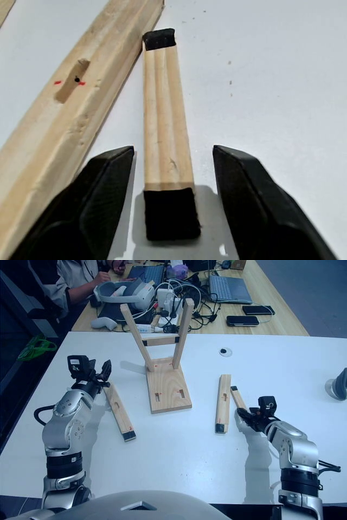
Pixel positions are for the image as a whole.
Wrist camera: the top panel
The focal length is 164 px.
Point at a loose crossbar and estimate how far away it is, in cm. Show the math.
Position in the image: (165, 109)
Edge pixels: (144, 137), (186, 133)
Size in the image = sqrt((186 - 144)**2 + (137 - 133)**2) = 42 px
Real size ~ 2.5 cm
Depth = focal length * real size / size in the image = 164 * 2.5 / 42 = 9.8 cm
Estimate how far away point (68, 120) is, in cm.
8.8
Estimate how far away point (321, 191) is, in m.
0.08
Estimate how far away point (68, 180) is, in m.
0.09
